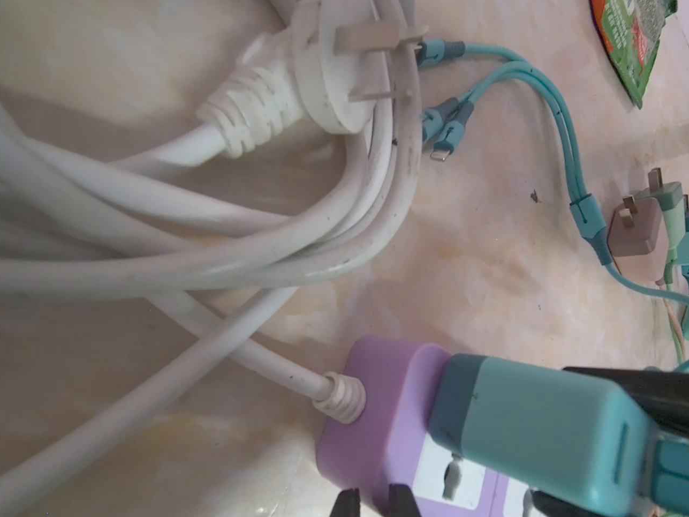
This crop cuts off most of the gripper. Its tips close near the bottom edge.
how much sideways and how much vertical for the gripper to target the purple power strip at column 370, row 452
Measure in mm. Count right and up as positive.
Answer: (+1, +9)
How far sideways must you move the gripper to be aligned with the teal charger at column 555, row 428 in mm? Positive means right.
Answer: +42
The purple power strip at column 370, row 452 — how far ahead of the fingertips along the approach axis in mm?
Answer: 10
